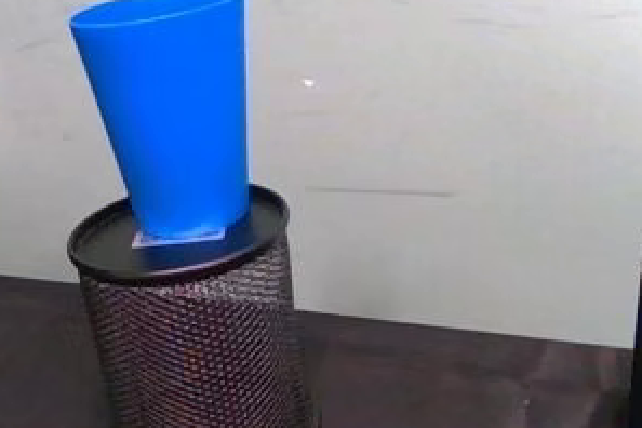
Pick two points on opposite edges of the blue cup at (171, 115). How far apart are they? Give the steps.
Real span ~ 5.1 cm
Edges: (102, 122), (246, 109)
Span in the image = sqrt((246 - 102)**2 + (122 - 109)**2) = 145 px
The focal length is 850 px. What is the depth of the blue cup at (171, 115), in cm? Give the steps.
Depth = focal length * real span / span in the image = 850 * 5.1 / 145 = 29.9 cm
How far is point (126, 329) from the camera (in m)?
0.300
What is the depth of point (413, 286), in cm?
70.5
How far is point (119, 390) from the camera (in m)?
0.323
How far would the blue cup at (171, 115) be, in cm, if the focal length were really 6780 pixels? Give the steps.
Depth = focal length * real span / span in the image = 6780 * 5.1 / 145 = 238.5 cm
